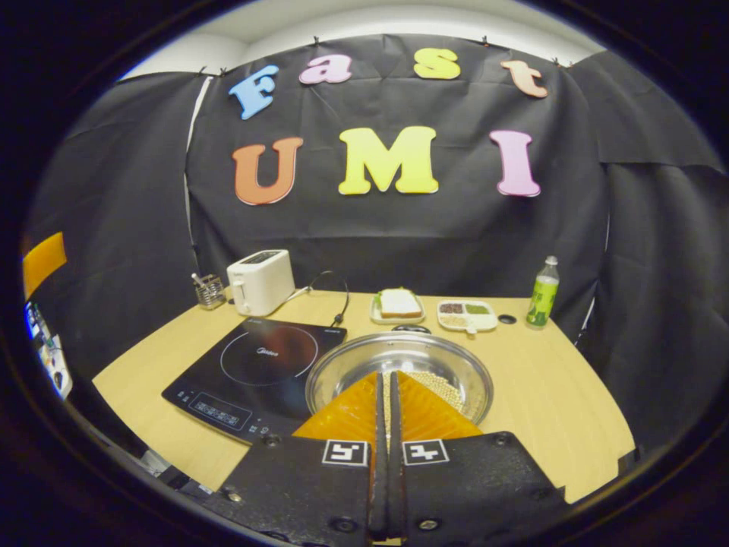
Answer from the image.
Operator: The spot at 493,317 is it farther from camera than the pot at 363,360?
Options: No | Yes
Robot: Yes
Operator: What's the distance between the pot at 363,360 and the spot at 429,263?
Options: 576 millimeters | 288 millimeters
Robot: 576 millimeters
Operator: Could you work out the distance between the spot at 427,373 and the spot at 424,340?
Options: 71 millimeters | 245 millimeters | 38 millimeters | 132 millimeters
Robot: 71 millimeters
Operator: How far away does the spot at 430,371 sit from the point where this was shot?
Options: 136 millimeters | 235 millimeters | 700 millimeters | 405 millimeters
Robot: 405 millimeters
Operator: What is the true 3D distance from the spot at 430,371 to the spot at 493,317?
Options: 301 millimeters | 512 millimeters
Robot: 301 millimeters
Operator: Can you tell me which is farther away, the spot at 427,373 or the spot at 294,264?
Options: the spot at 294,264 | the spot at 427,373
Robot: the spot at 294,264
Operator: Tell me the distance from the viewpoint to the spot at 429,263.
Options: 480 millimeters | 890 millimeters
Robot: 890 millimeters
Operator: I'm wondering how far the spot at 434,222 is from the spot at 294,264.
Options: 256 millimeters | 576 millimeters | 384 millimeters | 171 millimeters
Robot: 576 millimeters
